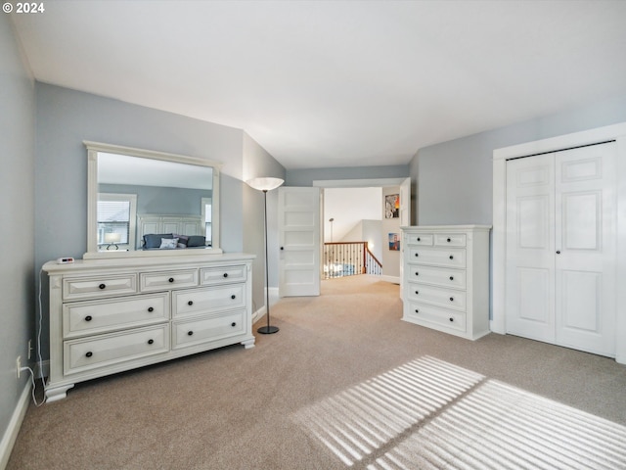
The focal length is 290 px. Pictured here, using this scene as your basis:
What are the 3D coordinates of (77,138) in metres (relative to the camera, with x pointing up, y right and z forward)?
(0.81, -1.98, 2.41)

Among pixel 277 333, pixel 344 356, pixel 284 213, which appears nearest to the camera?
pixel 344 356

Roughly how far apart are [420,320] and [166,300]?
281cm

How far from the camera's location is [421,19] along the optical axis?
1614mm

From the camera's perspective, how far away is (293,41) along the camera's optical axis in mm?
1801

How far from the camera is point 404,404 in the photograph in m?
1.88

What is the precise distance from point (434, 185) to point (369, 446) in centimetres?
329

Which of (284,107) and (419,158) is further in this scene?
(419,158)

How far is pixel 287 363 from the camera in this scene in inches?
97.1

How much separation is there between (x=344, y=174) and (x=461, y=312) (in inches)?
121

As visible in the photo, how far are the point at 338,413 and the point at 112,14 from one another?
2649mm

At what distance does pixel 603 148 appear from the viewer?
260 cm

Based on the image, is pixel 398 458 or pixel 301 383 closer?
pixel 398 458

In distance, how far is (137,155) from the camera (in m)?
2.64

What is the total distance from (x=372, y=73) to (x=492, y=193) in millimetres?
2115

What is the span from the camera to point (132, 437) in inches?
61.7

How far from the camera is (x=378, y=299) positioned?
492cm

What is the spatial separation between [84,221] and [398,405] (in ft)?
9.29

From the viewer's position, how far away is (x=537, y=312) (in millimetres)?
3016

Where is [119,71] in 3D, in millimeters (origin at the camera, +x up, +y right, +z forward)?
(1218, -1445, 2145)

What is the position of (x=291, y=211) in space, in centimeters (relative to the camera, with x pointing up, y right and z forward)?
(40, -36, 497)

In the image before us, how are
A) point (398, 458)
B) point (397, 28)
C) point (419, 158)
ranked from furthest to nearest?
1. point (419, 158)
2. point (397, 28)
3. point (398, 458)
